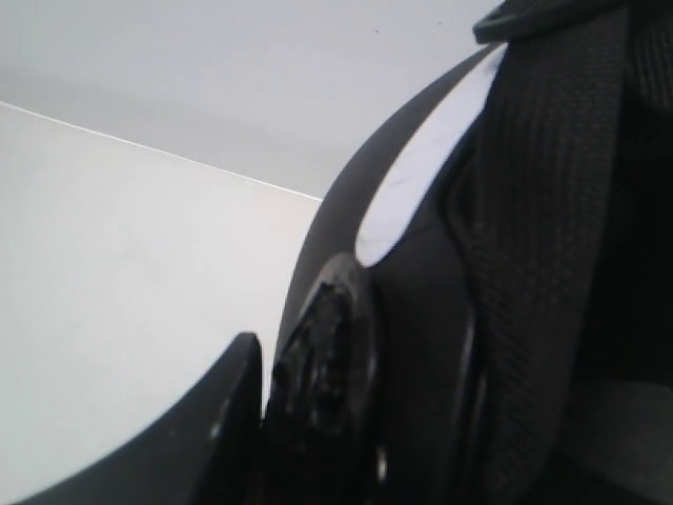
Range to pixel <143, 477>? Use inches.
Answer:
It's roughly 2.5 inches from the lens.
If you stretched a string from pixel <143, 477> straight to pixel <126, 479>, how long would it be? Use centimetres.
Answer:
roughly 0.2 centimetres
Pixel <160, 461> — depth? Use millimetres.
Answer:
Looks like 68 millimetres.
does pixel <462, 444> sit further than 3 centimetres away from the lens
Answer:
yes
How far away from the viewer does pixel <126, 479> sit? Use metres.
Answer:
It's 0.063 metres away.
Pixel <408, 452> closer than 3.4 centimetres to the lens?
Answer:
no
